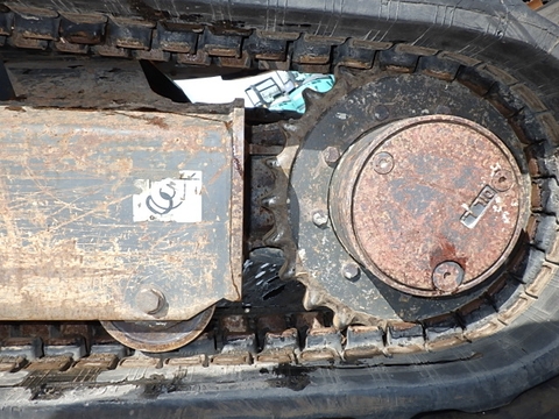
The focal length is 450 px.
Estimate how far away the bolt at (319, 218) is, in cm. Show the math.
Edges: (320, 209), (320, 227)
True span ≈ 2.2 cm
Apparent span = 227 - 209 = 18 px
Depth = focal length * true span / apparent span = 450 * 2.2 / 18 = 55.0 cm
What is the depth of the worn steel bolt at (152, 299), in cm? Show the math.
Edges: (135, 301), (165, 301)
True span ≈ 3.3 cm
Apparent span = 165 - 135 = 30 px
Depth = focal length * true span / apparent span = 450 * 3.3 / 30 = 49.5 cm
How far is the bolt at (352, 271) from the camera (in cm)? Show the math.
Edges: (351, 262), (351, 281)
True span ≈ 2.5 cm
Apparent span = 281 - 262 = 19 px
Depth = focal length * true span / apparent span = 450 * 2.5 / 19 = 59.2 cm
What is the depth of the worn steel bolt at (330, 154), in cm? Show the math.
Edges: (331, 146), (331, 165)
True span ≈ 2.5 cm
Apparent span = 165 - 146 = 19 px
Depth = focal length * true span / apparent span = 450 * 2.5 / 19 = 59.2 cm
